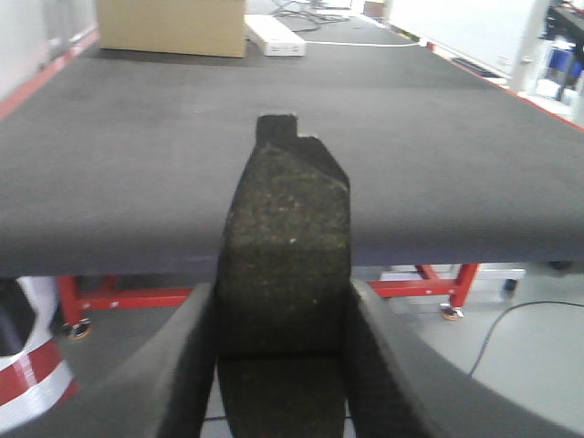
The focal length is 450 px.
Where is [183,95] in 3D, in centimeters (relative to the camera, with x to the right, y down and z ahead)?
(-23.5, -24.9, 108.5)

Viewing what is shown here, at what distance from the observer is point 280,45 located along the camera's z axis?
1.53 metres

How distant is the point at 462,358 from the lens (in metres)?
1.50

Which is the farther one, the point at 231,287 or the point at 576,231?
the point at 576,231

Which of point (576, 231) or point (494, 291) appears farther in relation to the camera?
point (494, 291)

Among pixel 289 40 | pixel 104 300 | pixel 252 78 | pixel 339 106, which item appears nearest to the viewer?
pixel 339 106

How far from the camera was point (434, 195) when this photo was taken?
72.9 cm

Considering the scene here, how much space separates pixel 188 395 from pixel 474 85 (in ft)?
4.79

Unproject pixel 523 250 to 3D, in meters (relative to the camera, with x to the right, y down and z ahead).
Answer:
(0.373, 0.080, 0.698)

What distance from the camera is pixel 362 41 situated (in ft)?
6.17

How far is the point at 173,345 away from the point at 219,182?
2.101 ft

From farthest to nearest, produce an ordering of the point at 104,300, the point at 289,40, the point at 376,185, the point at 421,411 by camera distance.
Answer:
1. the point at 289,40
2. the point at 104,300
3. the point at 376,185
4. the point at 421,411

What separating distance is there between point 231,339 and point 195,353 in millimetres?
21

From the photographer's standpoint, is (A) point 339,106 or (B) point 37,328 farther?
(A) point 339,106

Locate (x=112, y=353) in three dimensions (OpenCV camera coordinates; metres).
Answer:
(-0.539, 0.496, 1.445)

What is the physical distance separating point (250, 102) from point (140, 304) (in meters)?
0.77

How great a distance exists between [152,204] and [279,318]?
571mm

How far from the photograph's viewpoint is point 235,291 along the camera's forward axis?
0.11 metres

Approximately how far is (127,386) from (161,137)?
822 mm

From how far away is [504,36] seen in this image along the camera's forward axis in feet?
4.62

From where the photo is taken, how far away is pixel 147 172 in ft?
2.40

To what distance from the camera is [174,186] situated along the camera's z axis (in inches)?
27.51

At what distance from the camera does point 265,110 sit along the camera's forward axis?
1.03 metres
